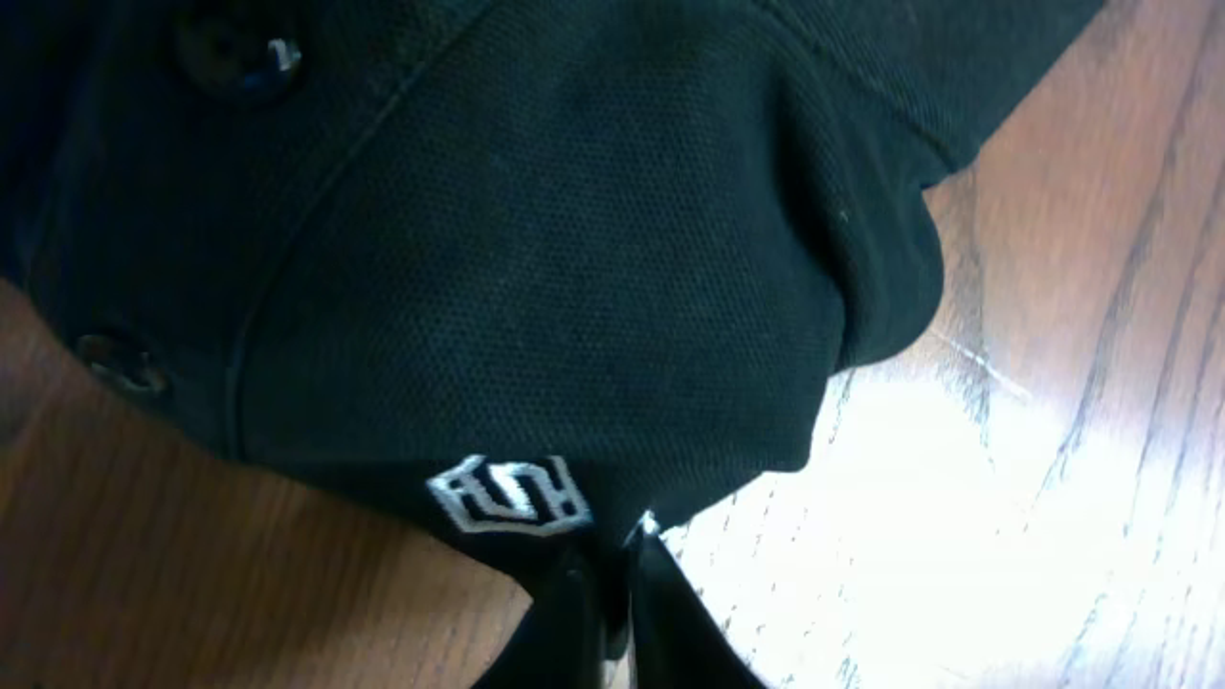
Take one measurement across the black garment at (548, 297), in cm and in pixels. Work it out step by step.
Physical size ≈ 13.7 cm
Edges: (31, 297), (938, 297)
Apparent size = 938 − 31 = 907 px
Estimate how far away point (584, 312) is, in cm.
7.3
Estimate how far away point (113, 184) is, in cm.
6.9
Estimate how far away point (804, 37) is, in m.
0.09
